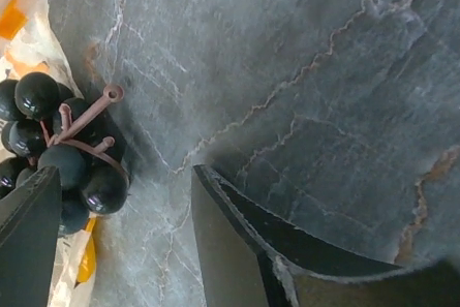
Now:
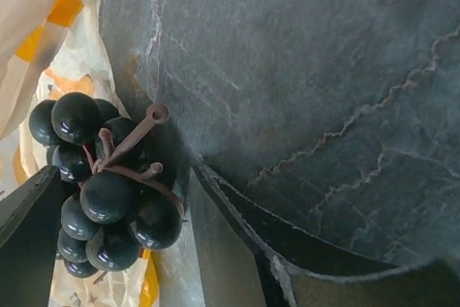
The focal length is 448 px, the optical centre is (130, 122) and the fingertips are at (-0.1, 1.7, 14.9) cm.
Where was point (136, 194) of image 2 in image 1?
[89, 166]
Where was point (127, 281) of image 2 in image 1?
[67, 251]
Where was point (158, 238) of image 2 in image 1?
[107, 202]
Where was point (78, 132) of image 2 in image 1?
[38, 108]
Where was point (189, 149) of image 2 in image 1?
[138, 126]
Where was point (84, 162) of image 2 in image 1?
[40, 138]
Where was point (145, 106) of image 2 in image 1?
[100, 88]
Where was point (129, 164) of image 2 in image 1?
[83, 139]
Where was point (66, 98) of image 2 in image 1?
[28, 78]
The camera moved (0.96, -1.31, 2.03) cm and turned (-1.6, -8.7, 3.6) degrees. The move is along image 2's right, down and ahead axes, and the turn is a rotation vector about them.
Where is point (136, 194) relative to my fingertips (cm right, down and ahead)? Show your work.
Match in image 1: (89, 166)
Lens distortion: small
Corrected for the turn = (89, 166) rotated by (1.6, 8.7, -3.6) degrees = (160, 154)
Parallax in y = 154 - 194 = -40 px
Pixels from centre = 154 - 122 = 32 px
Depth = (focal length * move down - pixels from centre * move ahead) / parallax = (448 * (-1.31) - 32 * 2.03) / (-40) = (-586.88 - 64.96) / (-40) = -651.84 / (-40) = 16.3 cm
Right of the camera = (x - centre x) * depth / focal length = (136 - 130) * 16.3 / 448 = 0.2 cm
Down from the camera = (y - centre y) * depth / focal length = (194 - 122) * 16.3 / 448 = 2.6 cm
From the fingertips = (right, down, depth) - fingertips = (0.2, 2.6, 16.3) - (-0.1, 1.7, 14.9) = (0.3, 0.9, 1.4) cm
Between the fingers? maybe
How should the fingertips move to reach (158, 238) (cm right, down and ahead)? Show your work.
Match in image 1: (107, 202)
Lens distortion: small
Corrected for the turn = (107, 202) rotated by (1.6, 8.7, -3.6) degrees = (180, 189)
Parallax in y = 189 - 238 = -49 px
Pixels from centre = 189 - 122 = 67 px
Depth = (focal length * move down - pixels from centre * move ahead) / parallax = (448 * (-1.31) - 67 * 2.03) / (-49) = (-586.88 - 136.01) / (-49) = -722.89 / (-49) = 14.8 cm
Right of the camera = (x - centre x) * depth / focal length = (158 - 130) * 14.8 / 448 = 0.9 cm
Down from the camera = (y - centre y) * depth / focal length = (238 - 122) * 14.8 / 448 = 3.8 cm
From the fingertips = (right, down, depth) - fingertips = (0.9, 3.8, 14.8) - (-0.1, 1.7, 14.9) = (1.0, 2.1, -0.1) cm
Between the fingers? maybe
